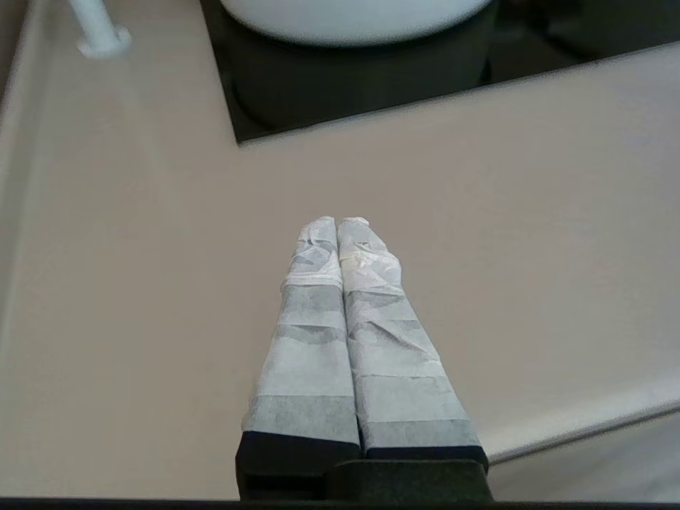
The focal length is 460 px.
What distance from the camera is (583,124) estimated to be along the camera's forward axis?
372 mm

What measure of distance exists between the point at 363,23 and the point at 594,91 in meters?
0.203

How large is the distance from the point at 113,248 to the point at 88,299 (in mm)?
42

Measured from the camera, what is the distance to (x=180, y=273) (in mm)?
298

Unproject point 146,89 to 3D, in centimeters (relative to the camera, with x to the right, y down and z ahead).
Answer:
(-18.4, -15.8, 42.6)

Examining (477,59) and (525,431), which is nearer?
(525,431)

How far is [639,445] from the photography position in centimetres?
23.5

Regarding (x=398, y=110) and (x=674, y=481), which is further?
(x=398, y=110)

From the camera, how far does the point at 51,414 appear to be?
243 mm

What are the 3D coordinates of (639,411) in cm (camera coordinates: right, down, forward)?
(14.9, 7.8, 24.3)

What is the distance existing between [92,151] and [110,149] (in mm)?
16

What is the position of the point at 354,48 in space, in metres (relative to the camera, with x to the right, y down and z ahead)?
(0.013, -0.196, 0.443)

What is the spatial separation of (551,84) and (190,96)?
31.2cm

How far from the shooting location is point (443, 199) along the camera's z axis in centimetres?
33.1

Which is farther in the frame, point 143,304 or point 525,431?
point 143,304

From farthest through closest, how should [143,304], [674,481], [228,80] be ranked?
[228,80], [143,304], [674,481]

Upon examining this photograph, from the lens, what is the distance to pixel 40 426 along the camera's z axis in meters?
0.239

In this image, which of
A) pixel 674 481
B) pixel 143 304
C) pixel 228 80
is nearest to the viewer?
pixel 674 481

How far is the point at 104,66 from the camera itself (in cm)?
45.4

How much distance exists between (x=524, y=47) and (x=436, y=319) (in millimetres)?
295

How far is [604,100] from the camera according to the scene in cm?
38.8

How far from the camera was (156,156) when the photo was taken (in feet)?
1.206

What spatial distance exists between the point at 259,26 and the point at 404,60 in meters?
0.147
